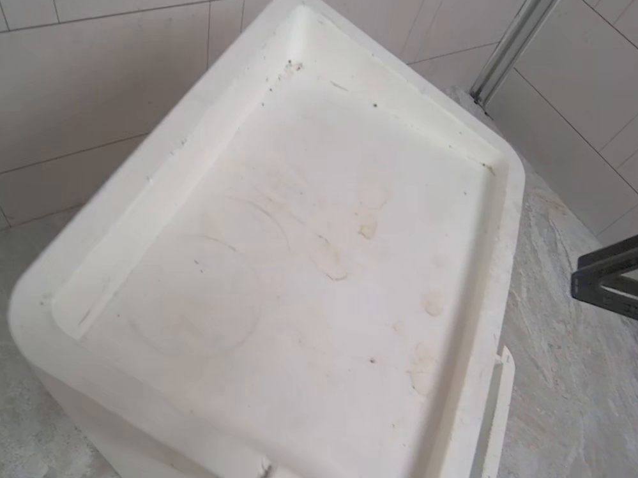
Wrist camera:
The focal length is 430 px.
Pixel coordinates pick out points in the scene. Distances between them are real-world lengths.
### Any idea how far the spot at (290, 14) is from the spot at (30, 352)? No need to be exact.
24 cm

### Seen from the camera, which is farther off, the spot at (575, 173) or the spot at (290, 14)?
The spot at (575, 173)

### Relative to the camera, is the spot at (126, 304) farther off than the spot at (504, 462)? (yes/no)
No

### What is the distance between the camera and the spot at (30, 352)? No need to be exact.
14 cm

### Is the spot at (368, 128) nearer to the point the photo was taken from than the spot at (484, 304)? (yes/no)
No

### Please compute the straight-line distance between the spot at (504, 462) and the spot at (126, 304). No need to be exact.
44 cm

